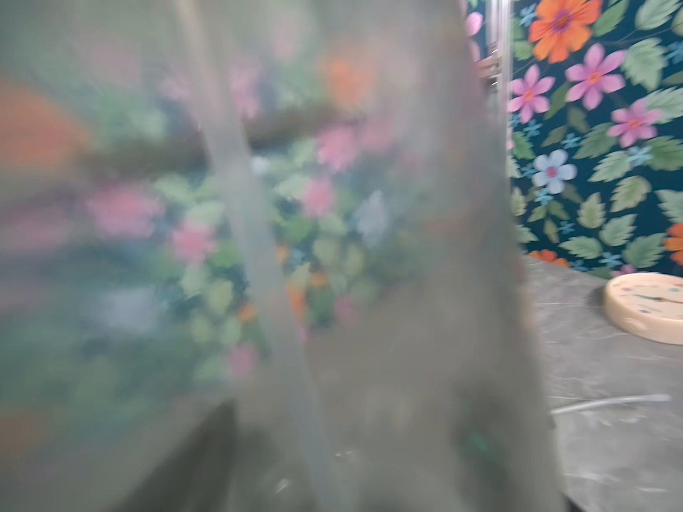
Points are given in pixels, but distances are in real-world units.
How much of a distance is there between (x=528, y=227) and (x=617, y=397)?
428 mm

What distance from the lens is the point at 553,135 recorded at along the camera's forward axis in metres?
0.578

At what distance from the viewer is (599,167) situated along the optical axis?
1.715ft

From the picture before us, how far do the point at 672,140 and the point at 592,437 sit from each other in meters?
0.447

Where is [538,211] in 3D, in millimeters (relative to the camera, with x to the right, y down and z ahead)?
(464, -97, 654)

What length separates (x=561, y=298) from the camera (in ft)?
1.697

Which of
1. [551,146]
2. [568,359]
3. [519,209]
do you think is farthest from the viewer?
[519,209]

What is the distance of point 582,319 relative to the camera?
0.462m

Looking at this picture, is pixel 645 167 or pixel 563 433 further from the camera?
pixel 645 167

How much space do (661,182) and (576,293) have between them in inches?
8.35

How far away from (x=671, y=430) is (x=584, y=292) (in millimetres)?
263

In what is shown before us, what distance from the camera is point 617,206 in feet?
1.696

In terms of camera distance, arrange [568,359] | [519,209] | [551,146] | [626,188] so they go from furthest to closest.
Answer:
1. [519,209]
2. [551,146]
3. [626,188]
4. [568,359]

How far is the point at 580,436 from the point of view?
31.7 cm

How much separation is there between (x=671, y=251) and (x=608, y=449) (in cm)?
38.1

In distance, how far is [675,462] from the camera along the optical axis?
277 millimetres

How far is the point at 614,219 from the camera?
1.726ft

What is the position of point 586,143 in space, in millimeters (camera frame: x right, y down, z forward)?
(473, -203, 531)

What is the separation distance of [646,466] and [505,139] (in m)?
0.605

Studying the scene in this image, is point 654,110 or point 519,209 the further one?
point 519,209

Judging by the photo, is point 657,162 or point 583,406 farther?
point 657,162

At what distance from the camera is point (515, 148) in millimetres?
657

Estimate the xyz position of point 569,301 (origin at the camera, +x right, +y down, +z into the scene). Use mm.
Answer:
(419, 79, 506)
